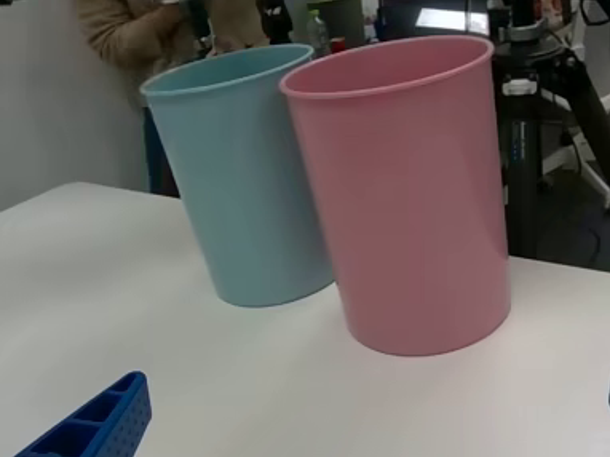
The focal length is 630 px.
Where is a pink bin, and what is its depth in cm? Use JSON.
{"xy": [403, 166], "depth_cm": 42.1}
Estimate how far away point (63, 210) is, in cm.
95.9
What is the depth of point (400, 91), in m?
0.396
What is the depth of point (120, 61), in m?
1.472
